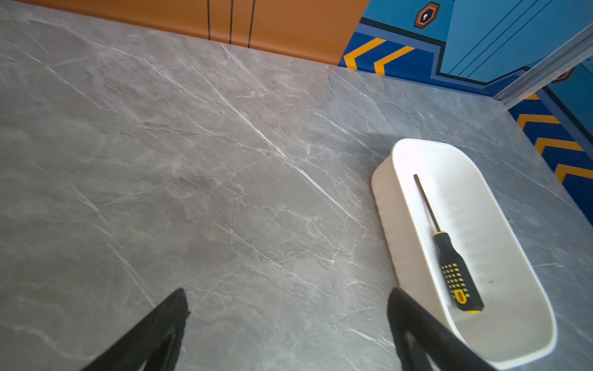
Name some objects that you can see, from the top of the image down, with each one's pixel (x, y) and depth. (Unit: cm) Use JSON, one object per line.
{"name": "black screwdriver", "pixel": [463, 289], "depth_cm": 26.4}
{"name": "white plastic bin", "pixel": [516, 326], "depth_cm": 24.7}

